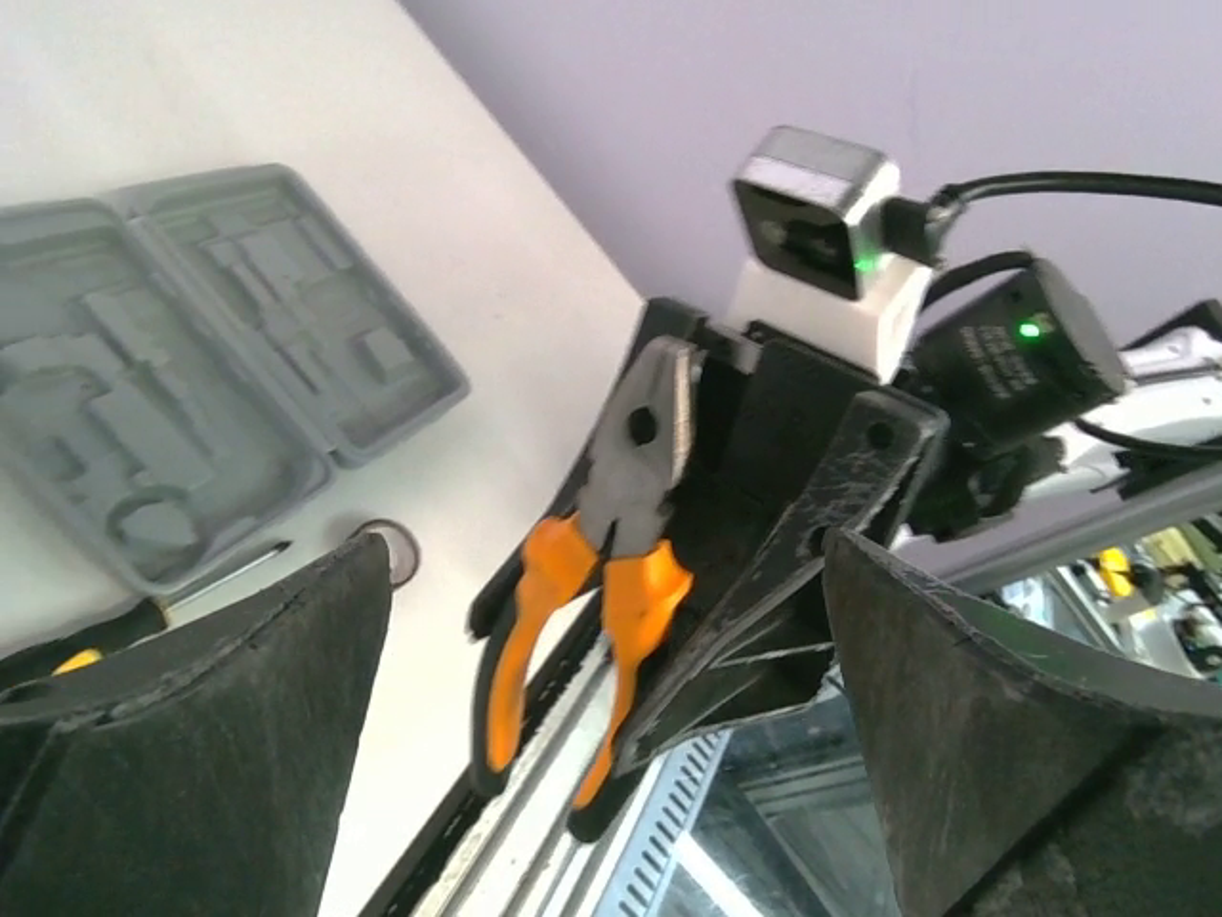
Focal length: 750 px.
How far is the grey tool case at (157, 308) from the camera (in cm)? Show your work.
True size ≈ 20.4 cm
Opposite edges: (82, 200), (293, 505)
Apparent size = √((293 − 82)² + (505 − 200)²) = 371 px
Depth = focal length × true size / apparent size = 750 × 20.4 / 371 = 41.2 cm
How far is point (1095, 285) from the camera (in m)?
0.64
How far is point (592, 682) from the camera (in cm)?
49.9
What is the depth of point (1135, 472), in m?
0.48
